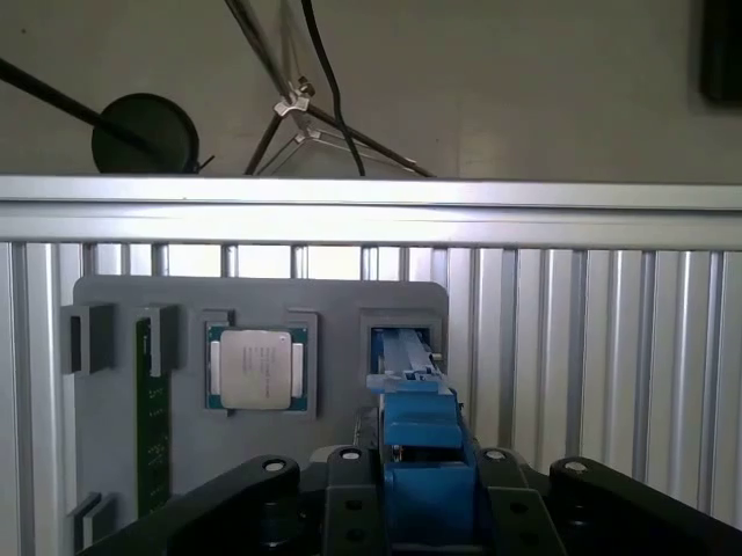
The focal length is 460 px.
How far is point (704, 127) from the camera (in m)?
1.069
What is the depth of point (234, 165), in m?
1.049
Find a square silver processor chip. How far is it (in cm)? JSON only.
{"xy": [256, 356], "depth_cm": 23.7}
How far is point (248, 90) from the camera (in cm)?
105.0
